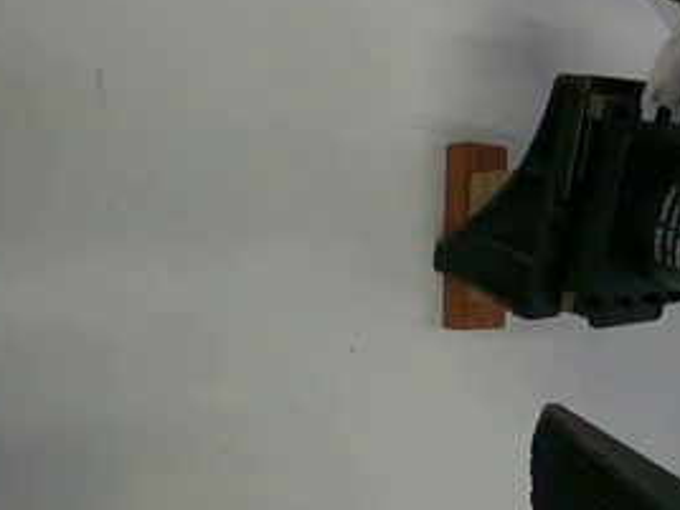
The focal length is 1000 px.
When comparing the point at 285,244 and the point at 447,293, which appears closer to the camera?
the point at 285,244

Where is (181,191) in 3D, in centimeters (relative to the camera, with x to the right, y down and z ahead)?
(-6.3, -2.5, 39.2)

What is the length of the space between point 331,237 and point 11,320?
15.0 cm

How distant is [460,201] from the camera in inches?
18.84

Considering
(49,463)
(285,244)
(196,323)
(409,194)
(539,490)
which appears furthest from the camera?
(409,194)

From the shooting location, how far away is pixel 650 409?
0.60 meters

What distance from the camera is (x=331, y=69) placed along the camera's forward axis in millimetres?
442

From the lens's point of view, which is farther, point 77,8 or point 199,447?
point 199,447

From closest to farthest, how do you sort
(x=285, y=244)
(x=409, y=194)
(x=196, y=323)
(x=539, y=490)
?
(x=539, y=490)
(x=196, y=323)
(x=285, y=244)
(x=409, y=194)

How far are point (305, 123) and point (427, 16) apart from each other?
9.4 centimetres

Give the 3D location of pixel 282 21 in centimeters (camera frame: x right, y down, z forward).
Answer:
(-2.5, -9.9, 42.6)

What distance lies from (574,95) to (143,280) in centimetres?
18.3

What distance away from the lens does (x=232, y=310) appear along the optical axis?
40.7cm

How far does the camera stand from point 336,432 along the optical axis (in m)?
0.44

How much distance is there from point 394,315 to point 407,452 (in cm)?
6.6

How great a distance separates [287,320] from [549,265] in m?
0.11

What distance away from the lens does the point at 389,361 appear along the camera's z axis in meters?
0.46

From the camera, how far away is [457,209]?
1.570 ft

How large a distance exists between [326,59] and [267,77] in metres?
0.03

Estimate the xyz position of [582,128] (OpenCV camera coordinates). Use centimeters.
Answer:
(9.4, -4.9, 39.4)

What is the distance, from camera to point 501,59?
515 millimetres

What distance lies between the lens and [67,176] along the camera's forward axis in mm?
361

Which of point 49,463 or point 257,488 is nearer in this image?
point 49,463
